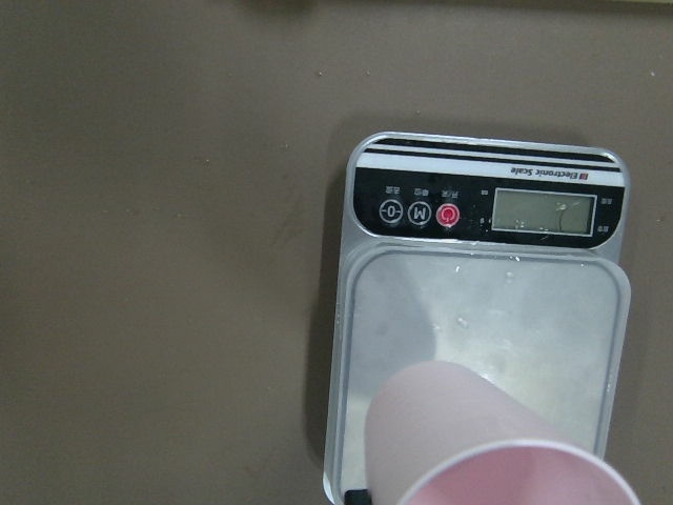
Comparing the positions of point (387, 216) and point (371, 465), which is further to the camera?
point (387, 216)

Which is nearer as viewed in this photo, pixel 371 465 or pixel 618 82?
pixel 371 465

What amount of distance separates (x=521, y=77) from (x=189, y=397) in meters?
0.250

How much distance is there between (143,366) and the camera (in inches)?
10.55

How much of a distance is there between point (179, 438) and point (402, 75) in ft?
0.764

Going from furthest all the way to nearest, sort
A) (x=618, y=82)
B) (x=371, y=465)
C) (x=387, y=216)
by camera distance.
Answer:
1. (x=618, y=82)
2. (x=387, y=216)
3. (x=371, y=465)

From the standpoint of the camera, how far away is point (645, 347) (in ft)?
0.952

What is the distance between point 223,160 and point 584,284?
19.2 cm

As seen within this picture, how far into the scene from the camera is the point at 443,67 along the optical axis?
255 mm

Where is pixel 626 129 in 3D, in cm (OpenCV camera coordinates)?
(15.9, -6.9, 26.8)

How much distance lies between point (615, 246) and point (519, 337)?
7.3 centimetres

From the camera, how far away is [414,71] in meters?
0.254

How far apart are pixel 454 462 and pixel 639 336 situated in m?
0.213

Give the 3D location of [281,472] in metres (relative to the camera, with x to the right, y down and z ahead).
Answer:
(-0.032, 0.126, 0.284)

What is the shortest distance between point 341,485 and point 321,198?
14.8cm

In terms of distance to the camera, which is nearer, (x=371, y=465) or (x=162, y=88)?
(x=371, y=465)

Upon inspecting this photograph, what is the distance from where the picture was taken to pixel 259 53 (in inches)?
9.70

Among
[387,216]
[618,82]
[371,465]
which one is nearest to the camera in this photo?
[371,465]

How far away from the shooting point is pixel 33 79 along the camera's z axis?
0.789 feet

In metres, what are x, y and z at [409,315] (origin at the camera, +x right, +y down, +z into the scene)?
(0.035, 0.029, 0.235)

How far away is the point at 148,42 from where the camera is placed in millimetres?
242

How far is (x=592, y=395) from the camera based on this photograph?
0.250 metres

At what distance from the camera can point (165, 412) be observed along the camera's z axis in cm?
27.3
